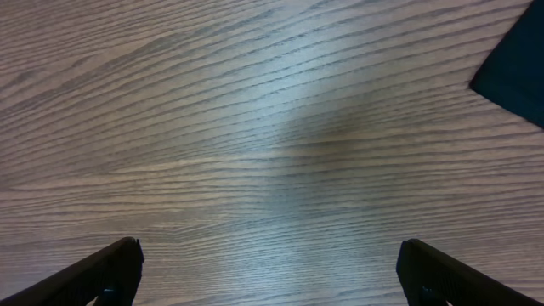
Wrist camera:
Could you estimate how far the dark cloth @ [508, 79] is from the fingertips of the gripper? Give it in inches. No need to be exact. Reply in plain English.
=> The dark cloth is located 10 inches from the end effector's fingertips.
